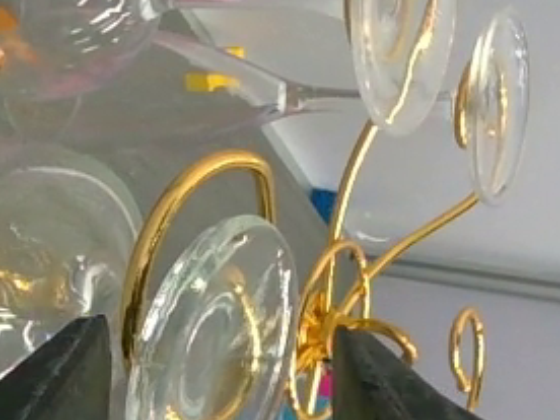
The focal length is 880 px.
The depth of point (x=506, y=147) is 33 centimetres.
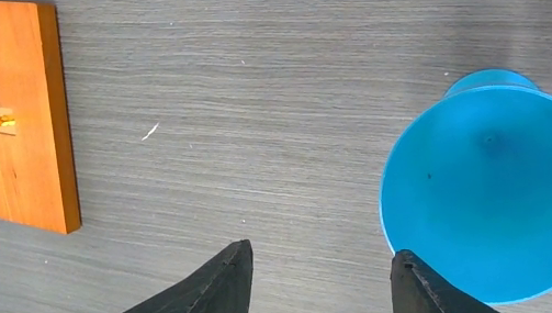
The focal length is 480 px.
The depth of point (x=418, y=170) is 22 centimetres.
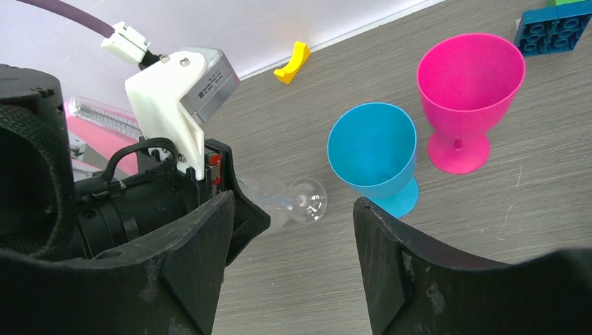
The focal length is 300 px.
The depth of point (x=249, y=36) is 56 centimetres.
